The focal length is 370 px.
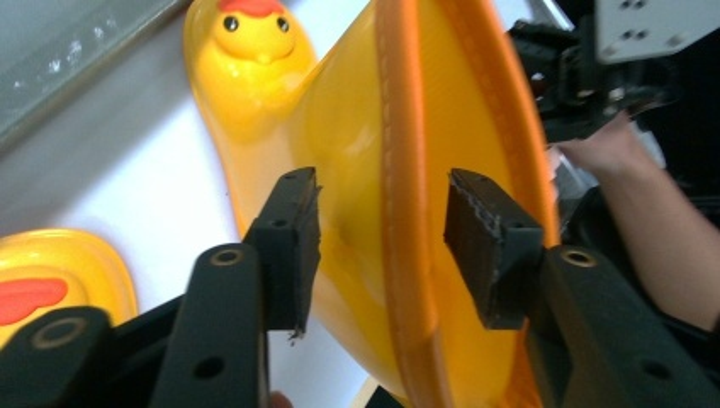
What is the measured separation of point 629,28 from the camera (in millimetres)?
218

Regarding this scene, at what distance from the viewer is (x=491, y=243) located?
0.081 metres

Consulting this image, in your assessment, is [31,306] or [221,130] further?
[221,130]

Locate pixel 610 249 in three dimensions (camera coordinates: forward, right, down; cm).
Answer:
(41.0, 28.0, 5.0)

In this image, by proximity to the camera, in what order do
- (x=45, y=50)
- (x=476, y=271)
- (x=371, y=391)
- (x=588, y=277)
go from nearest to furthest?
(x=588, y=277)
(x=476, y=271)
(x=45, y=50)
(x=371, y=391)

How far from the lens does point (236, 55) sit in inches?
8.22

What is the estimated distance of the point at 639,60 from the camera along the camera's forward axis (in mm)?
222

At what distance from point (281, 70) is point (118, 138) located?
106 millimetres

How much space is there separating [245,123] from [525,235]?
17.5 cm

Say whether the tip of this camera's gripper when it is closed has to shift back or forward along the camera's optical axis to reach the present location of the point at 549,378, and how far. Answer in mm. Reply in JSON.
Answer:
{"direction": "back", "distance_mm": 43}

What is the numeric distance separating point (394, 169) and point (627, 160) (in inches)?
12.24

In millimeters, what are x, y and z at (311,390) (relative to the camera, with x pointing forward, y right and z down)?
(264, -35, 133)

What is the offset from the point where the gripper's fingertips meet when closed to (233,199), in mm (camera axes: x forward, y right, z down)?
(127, -92, -5)

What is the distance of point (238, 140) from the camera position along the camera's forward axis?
0.216 metres

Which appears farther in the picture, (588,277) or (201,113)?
(201,113)

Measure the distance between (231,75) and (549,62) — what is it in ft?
0.741

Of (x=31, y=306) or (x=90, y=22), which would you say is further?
(x=90, y=22)

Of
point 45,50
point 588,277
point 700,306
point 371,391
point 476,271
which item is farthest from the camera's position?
point 700,306

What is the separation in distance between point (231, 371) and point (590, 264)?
0.068 metres

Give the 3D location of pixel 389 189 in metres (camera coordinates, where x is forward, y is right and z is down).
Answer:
(0.097, 0.008, -0.004)

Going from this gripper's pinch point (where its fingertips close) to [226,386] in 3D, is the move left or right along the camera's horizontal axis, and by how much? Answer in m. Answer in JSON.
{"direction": "left", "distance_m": 0.027}

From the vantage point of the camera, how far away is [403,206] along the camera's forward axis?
9.6 cm

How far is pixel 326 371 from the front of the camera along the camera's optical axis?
0.270 m

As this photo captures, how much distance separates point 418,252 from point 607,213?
42.8 centimetres

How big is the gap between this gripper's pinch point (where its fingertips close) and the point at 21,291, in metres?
0.172

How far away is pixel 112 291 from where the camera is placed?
195mm

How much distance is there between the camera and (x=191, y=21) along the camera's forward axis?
21.8cm
